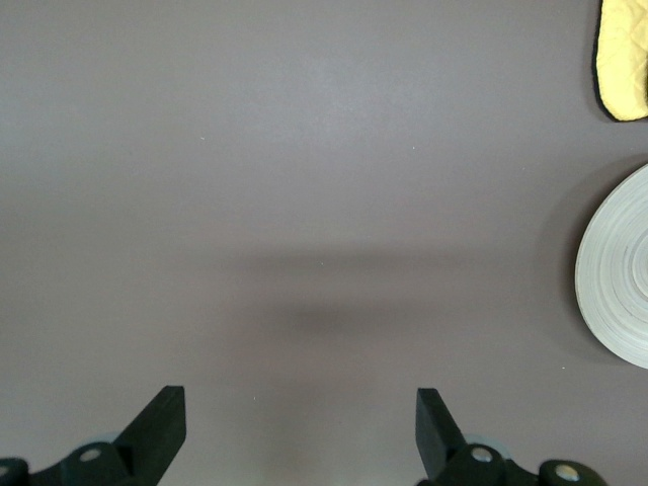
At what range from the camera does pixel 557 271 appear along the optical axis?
54.1 cm

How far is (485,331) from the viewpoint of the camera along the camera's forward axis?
1.847ft

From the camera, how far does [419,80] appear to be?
49.5 cm

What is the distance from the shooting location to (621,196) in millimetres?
483

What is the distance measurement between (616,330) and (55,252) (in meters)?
0.80

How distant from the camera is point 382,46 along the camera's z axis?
0.49 meters

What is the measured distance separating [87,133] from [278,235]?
0.963 feet

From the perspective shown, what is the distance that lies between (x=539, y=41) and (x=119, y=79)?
53.6 cm

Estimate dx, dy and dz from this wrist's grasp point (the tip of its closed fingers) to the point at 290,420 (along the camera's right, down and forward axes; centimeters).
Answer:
(-4.7, 20.7, 44.2)

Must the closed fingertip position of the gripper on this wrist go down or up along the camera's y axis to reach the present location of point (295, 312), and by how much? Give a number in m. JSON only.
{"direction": "down", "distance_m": 0.032}

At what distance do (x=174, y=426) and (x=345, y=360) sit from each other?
0.46 metres

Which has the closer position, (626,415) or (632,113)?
(632,113)

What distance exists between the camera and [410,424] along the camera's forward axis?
60.0cm

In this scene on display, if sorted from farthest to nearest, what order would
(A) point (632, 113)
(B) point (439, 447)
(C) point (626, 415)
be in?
(C) point (626, 415) > (A) point (632, 113) > (B) point (439, 447)

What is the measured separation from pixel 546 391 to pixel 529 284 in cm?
17.2

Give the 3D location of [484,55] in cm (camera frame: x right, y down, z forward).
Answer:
(19.6, -24.0, 48.6)

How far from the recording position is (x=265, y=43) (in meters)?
0.49

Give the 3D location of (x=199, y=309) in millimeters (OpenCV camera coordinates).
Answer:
(-185, 90, 572)

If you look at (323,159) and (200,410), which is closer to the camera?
(323,159)

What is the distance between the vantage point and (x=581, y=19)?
47.2 cm

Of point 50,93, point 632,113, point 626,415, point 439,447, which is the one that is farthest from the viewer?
point 626,415

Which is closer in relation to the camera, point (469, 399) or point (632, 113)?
point (632, 113)

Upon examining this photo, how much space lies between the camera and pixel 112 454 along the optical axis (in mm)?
105

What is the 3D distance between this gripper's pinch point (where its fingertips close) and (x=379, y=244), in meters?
0.39

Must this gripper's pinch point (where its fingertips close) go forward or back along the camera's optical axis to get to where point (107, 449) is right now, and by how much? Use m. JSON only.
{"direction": "back", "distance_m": 0.058}

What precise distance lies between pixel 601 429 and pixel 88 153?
0.85m

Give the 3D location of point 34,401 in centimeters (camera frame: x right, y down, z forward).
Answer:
(-46.7, 24.6, 62.2)
